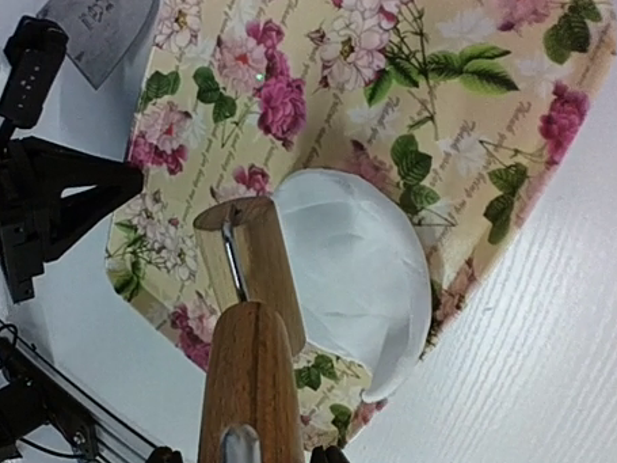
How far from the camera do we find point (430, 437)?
249 mm

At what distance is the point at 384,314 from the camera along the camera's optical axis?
221mm

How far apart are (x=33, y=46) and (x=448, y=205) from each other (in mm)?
210

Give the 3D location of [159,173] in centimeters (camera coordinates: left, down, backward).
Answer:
(9.5, -3.8, -28.8)

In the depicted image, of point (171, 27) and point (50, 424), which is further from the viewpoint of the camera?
point (50, 424)

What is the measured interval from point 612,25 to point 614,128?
0.139 feet

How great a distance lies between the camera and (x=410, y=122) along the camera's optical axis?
8.09 inches

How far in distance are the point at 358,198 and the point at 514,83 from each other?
0.284 feet

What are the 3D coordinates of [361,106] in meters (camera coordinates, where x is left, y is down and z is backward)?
(-0.025, -0.058, -0.214)

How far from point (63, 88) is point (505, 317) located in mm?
343

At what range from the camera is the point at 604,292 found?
7.28 inches

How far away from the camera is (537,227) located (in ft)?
0.634

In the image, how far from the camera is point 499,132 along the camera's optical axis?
18.8 cm

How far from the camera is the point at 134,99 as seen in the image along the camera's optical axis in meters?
0.285

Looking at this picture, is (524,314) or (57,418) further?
(57,418)

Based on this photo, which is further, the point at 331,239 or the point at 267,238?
the point at 331,239

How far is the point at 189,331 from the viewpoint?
1.027 ft
